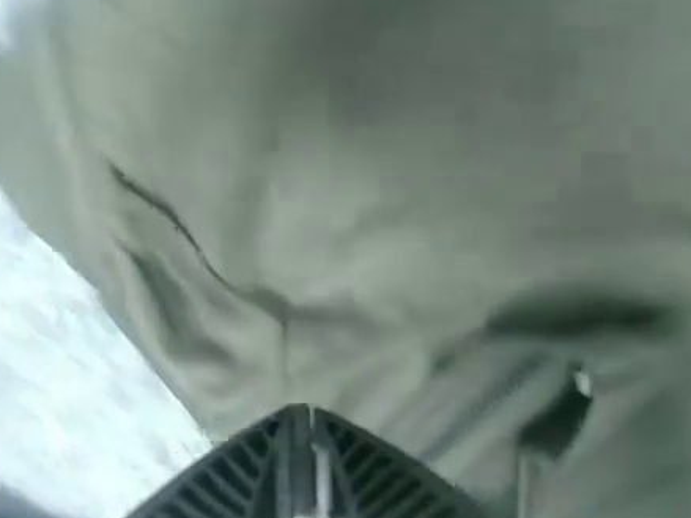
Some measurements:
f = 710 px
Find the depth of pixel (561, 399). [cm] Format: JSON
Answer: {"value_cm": 20.1}
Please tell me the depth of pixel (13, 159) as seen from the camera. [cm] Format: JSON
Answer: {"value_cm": 19.0}
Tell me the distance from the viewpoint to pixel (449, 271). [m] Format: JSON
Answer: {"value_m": 0.192}
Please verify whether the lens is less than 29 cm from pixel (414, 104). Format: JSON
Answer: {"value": true}
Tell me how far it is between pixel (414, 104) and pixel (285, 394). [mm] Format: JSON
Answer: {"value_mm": 88}
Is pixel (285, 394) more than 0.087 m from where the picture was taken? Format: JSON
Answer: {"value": true}
